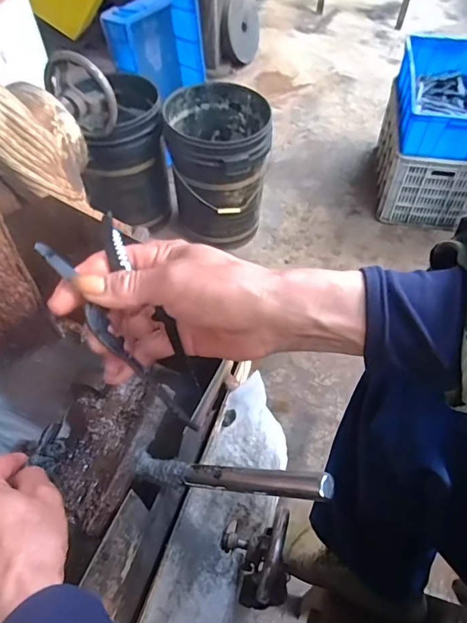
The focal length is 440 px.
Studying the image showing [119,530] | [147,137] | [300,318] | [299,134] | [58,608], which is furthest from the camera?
[299,134]

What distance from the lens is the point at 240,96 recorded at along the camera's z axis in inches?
71.88

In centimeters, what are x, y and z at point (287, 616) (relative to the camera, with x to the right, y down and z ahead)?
(13.6, 77.9, 96.9)

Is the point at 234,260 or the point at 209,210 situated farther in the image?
the point at 209,210

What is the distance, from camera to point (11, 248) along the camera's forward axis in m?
0.561

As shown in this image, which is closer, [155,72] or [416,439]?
[416,439]

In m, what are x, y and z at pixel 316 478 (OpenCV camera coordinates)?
(0.056, 0.117, 0.279)

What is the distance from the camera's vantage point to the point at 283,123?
254.0cm

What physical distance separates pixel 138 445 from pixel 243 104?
1680mm

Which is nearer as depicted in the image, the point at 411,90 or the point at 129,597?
the point at 129,597

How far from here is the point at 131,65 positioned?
200.3cm

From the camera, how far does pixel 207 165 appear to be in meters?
1.614

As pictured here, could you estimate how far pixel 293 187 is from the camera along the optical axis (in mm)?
2209

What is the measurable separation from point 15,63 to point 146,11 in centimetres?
61.2

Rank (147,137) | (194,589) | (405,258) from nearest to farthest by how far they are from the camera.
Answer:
(194,589), (147,137), (405,258)

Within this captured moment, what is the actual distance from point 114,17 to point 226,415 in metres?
1.954

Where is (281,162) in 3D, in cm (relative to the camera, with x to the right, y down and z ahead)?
(23.2, -64.1, 233.9)

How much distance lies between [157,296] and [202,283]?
0.031 metres

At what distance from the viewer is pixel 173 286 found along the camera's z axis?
0.917 ft

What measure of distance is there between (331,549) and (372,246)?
59.01 inches

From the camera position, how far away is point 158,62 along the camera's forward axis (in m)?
2.240

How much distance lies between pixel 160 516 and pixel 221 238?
153.5 cm

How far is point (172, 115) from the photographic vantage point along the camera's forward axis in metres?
1.803
